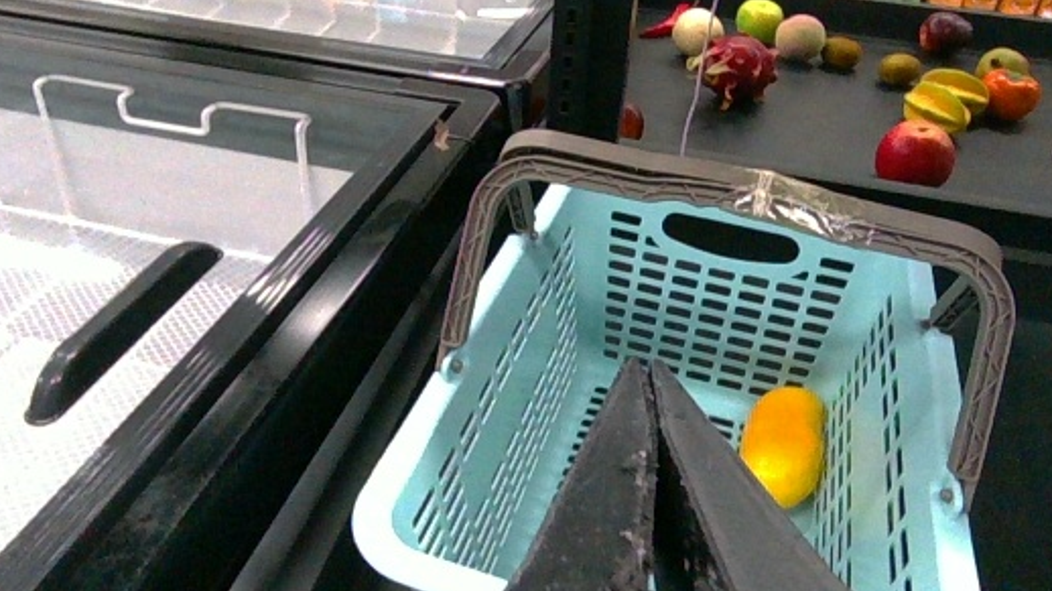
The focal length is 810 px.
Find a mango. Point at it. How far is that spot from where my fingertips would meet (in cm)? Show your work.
Where the fingertips would meet: pixel (627, 398), depth ≈ 10.2 cm
Mango: pixel (784, 441), depth ≈ 61.1 cm
Forward = object depth - fingertip depth = 61.1 - 10.2 = 50.9 cm
Right of the fingertips ≈ 16.4 cm
Down from the fingertips ≈ 14.0 cm
Straight-line distance = √(forward² + right² + down²) = √(50.9² + 16.4² + 14.0²) = 55.3 cm
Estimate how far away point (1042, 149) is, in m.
1.186
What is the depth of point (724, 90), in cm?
121.8
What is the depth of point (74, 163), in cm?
87.6
